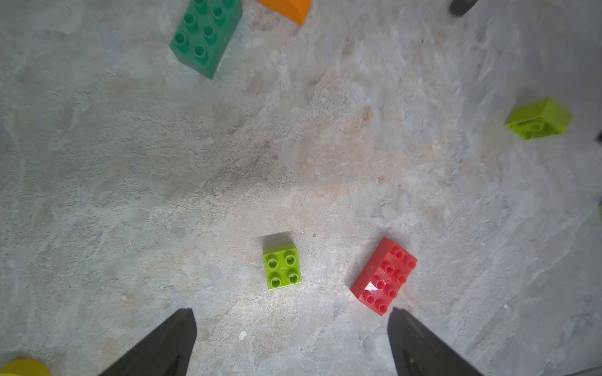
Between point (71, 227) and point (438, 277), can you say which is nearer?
point (71, 227)

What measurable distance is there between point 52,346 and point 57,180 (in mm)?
136

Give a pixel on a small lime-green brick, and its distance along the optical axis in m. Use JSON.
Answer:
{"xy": [282, 266], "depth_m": 0.185}

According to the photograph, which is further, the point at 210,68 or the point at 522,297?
the point at 522,297

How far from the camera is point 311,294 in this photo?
0.21m

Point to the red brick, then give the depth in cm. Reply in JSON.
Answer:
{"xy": [384, 276], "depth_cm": 20.0}

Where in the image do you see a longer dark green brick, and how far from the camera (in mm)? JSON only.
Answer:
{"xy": [207, 36], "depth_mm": 161}

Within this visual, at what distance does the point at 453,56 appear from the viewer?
20.7cm

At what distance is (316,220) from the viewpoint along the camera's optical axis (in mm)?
205

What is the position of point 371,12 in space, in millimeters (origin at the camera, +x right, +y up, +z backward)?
(72, 160, -193)

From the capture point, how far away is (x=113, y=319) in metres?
0.19

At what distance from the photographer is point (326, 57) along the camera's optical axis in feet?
0.63

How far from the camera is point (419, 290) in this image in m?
0.23

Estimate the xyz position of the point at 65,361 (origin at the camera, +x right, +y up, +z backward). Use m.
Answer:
(-0.201, -0.135, -0.184)

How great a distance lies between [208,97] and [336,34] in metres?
0.13

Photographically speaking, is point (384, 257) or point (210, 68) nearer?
point (210, 68)

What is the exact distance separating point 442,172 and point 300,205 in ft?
0.49

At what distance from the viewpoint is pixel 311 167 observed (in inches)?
7.88

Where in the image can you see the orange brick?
(286, 9)

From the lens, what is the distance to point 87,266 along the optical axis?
18.1cm

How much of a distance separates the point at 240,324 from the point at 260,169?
14.0 cm
